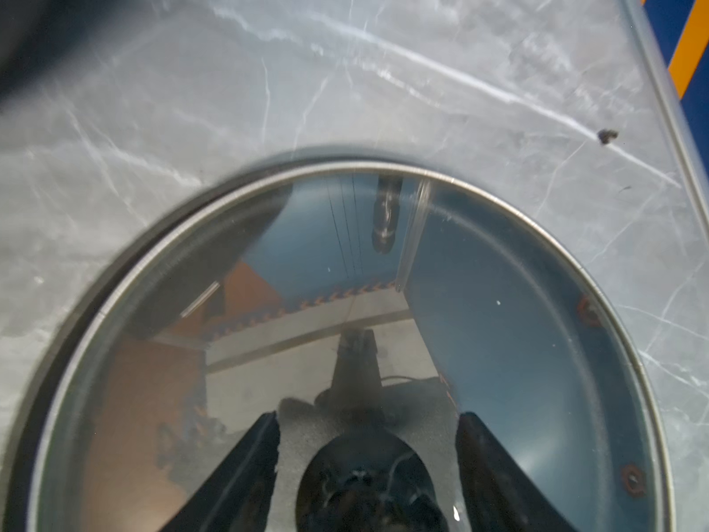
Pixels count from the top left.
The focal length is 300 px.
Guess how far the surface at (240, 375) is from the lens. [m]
0.13 m.
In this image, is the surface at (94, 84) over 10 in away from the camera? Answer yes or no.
No.
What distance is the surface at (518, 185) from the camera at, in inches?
6 in.
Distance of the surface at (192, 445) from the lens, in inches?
5 in.
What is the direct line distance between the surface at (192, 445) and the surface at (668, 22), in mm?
411 mm.
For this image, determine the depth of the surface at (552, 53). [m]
0.17 m.
